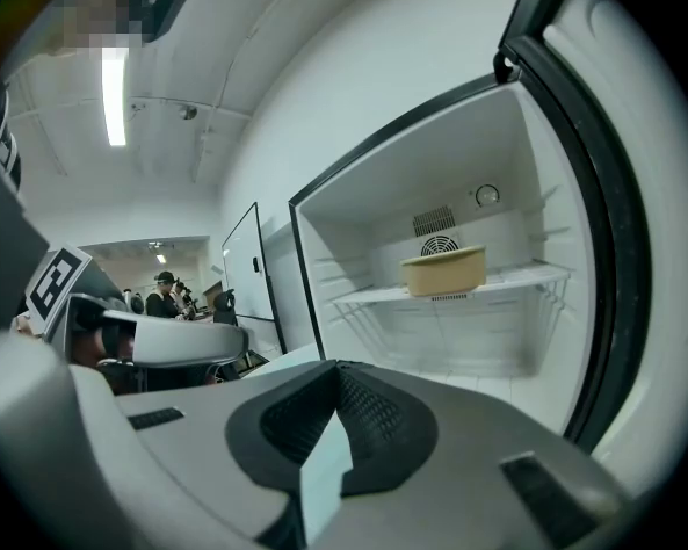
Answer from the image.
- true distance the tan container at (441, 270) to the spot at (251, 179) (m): 1.928
